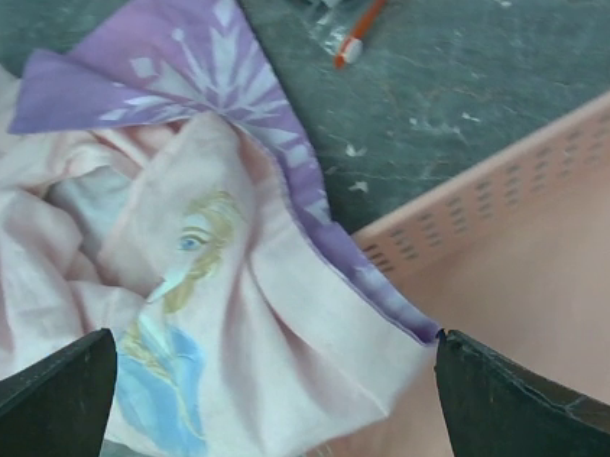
**Question:** What's farther from the viewpoint: the point at 75,297 or the point at 308,214?
**Answer:** point at 75,297

**Question:** The point at 512,88 — depth? [meters]
**Answer:** 0.346

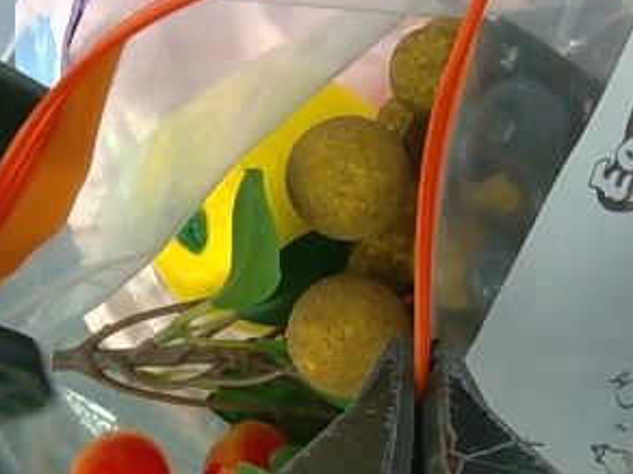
**Question:** What's farther from the viewpoint: the point at 475,440 or the point at 352,148?
**Answer:** point at 352,148

**Question:** The point at 621,262 — depth? [meters]
**Answer:** 0.163

